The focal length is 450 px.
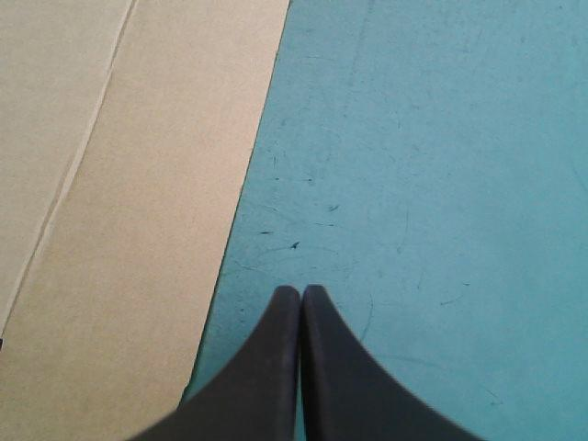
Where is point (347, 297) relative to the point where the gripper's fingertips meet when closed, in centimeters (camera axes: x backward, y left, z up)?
(-13.6, -3.0, -2.4)

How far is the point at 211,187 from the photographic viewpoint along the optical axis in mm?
270

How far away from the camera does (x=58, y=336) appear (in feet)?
0.79

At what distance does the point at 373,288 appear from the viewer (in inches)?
10.27

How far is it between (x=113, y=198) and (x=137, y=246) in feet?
0.10

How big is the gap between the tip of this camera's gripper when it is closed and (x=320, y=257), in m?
0.14

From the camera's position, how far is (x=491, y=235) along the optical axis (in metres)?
0.28

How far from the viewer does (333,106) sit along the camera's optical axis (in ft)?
0.96

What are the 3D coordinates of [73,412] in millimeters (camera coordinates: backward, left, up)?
(-231, 111, -107)

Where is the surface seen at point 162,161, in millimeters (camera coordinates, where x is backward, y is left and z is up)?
(-273, 78, 23)

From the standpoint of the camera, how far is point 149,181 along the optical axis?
0.881 ft

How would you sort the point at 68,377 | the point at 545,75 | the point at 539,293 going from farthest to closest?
the point at 545,75
the point at 539,293
the point at 68,377

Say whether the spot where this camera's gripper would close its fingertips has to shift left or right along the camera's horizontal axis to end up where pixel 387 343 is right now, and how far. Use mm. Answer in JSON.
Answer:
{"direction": "right", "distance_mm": 51}

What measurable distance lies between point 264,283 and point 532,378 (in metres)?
0.16

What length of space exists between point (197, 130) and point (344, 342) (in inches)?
8.46

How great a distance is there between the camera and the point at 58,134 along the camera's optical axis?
27.2 centimetres

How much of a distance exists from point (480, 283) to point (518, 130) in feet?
0.35

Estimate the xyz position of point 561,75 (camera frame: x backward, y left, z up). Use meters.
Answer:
(-0.312, -0.183, 0.084)

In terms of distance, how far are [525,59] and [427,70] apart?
2.77 inches

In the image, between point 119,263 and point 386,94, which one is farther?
point 386,94

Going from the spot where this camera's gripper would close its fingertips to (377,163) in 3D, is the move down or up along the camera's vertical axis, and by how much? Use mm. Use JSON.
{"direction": "up", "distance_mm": 55}

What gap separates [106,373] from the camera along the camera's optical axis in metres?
0.24

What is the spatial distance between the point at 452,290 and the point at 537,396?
70mm

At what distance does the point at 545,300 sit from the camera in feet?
0.87

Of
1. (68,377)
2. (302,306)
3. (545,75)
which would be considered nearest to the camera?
(302,306)

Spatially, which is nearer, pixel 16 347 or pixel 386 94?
pixel 16 347

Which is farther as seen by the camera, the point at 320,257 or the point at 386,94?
the point at 386,94
